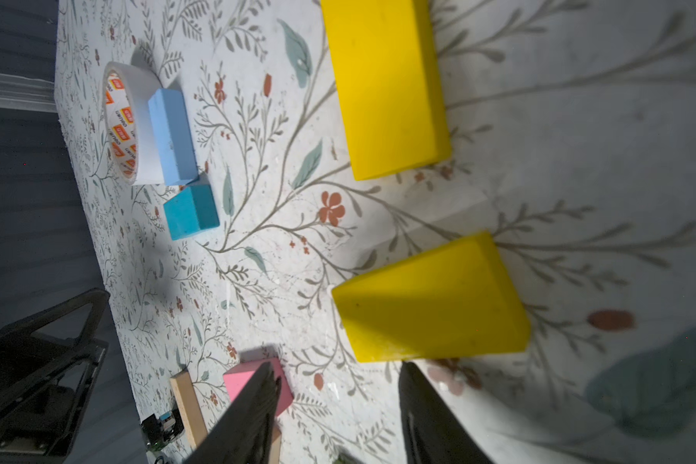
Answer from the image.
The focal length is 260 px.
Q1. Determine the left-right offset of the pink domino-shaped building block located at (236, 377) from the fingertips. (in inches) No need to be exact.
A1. Left 3 in

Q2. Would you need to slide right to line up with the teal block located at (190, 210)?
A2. No

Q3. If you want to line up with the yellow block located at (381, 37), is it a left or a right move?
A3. Right

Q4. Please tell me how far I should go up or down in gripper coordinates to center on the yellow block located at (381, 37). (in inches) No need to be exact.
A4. Up 4 in

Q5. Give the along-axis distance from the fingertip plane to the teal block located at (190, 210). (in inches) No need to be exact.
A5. 4 in

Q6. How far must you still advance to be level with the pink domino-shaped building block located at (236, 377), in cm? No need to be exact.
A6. 6 cm

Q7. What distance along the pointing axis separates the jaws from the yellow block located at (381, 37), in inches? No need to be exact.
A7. 1 in

